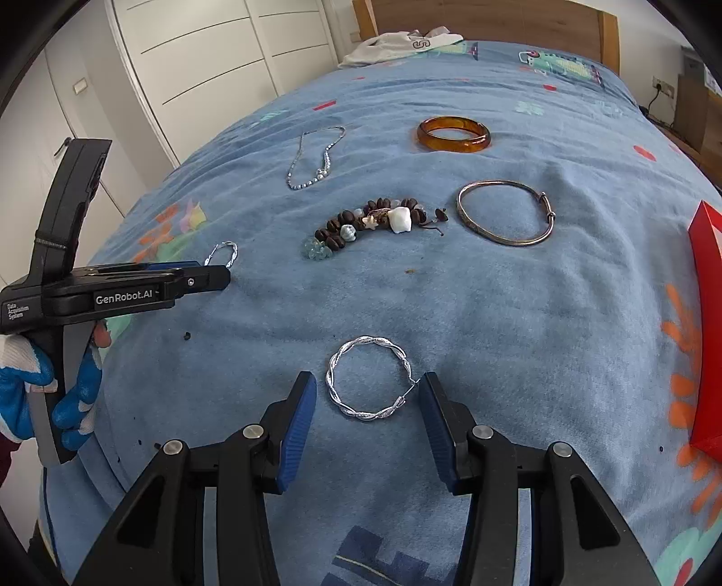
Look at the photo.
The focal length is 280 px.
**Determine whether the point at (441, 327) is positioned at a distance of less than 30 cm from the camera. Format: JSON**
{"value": true}

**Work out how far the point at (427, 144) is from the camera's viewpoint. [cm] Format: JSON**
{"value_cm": 23.0}

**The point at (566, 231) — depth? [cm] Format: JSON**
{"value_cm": 13.5}

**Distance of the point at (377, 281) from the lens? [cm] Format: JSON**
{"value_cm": 15.0}

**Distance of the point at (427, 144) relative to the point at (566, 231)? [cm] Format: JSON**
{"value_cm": 15.9}

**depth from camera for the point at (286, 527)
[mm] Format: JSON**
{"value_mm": 89}

